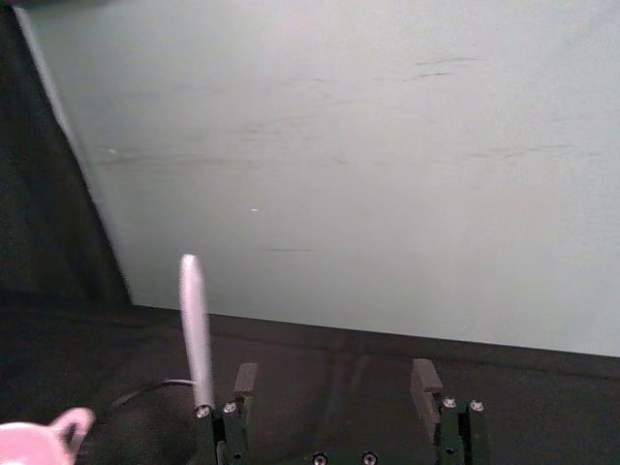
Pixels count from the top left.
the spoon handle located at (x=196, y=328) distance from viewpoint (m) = 0.21
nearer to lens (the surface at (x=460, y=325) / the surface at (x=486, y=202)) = surface at (x=486, y=202)
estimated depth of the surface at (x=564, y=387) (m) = 0.35
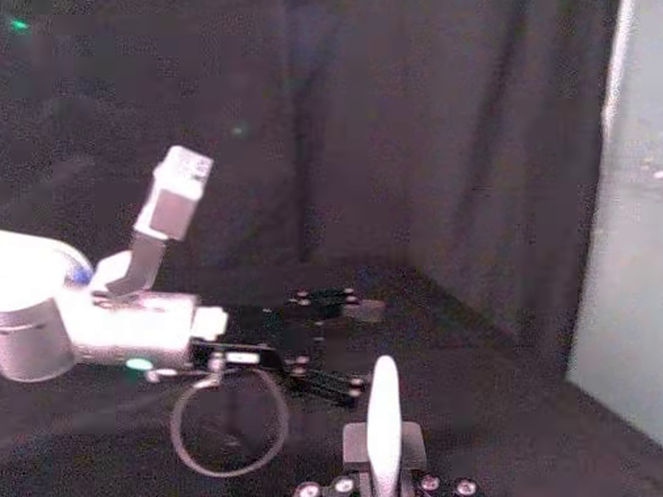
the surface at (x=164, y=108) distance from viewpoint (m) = 0.74
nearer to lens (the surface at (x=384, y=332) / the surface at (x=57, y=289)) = surface at (x=57, y=289)
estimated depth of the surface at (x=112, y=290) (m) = 0.36
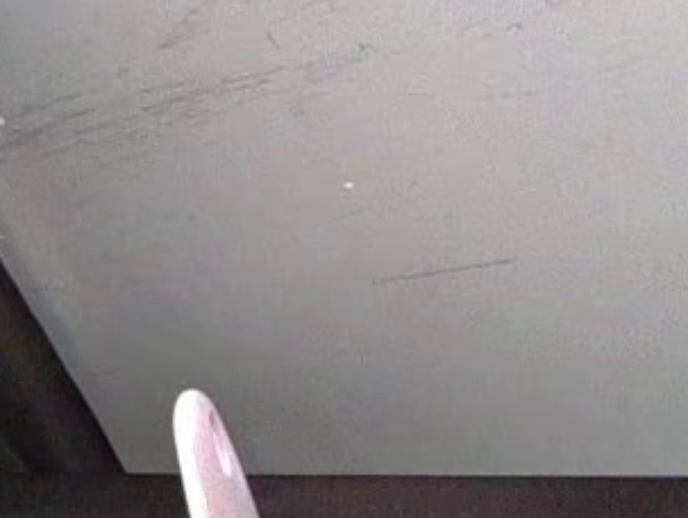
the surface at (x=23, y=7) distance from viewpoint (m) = 0.75
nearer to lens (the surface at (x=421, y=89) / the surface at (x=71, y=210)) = surface at (x=421, y=89)
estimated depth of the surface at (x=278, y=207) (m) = 0.77
